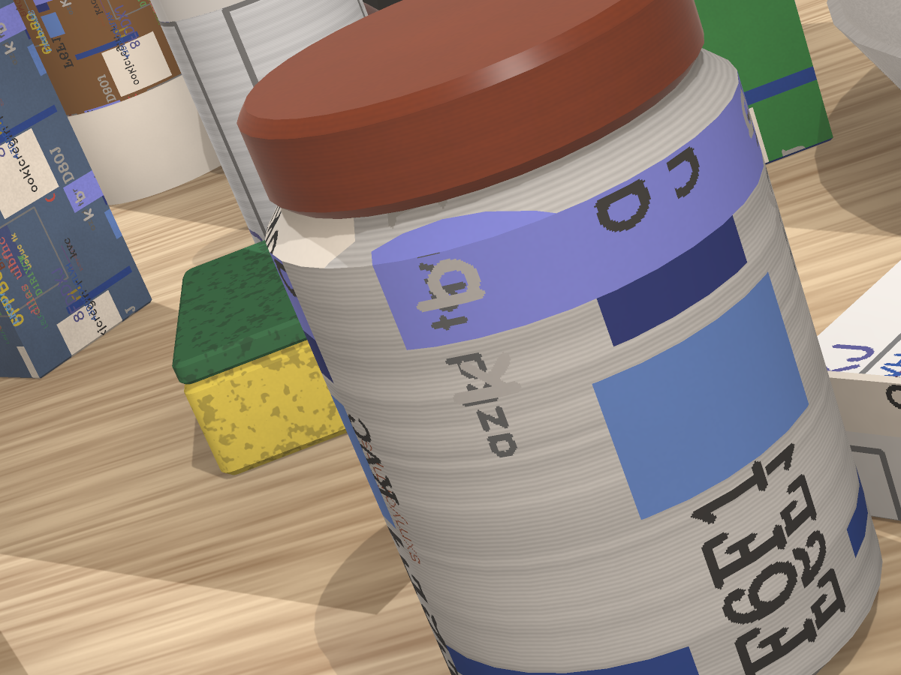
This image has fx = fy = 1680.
Estimate the distance that separates the spot at pixel column 357, row 121 and the jar at column 568, row 337. Measure in millimeters. No need to be exact. Return JSON.
Answer:
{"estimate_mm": 39}
What's the depth to the jar at column 568, row 337 in millimeters? No need to be exact. Return JSON.
Answer:
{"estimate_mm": 221}
Tell me the distance between the camera and the spot at pixel column 818, row 121. Measure in millimeters. No need to be exact. Return JSON.
Answer:
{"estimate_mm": 460}
So how far away from us is the spot at pixel column 585, row 16 in this picture in millimeters? No need to be exact. Return JSON.
Answer:
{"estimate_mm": 218}
closest to cam between the spot at pixel column 589, row 74 and the spot at pixel column 804, row 653? Return JSON.
Answer:
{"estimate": "spot at pixel column 589, row 74"}
Find out if the spot at pixel column 772, row 478 is farther than 100 mm from the camera
Return JSON.
Answer:
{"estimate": true}
distance the spot at pixel column 818, row 121 and the spot at pixel column 589, row 74
Measure in millimeters. No need to be exact. Return JSON.
Answer:
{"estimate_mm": 260}
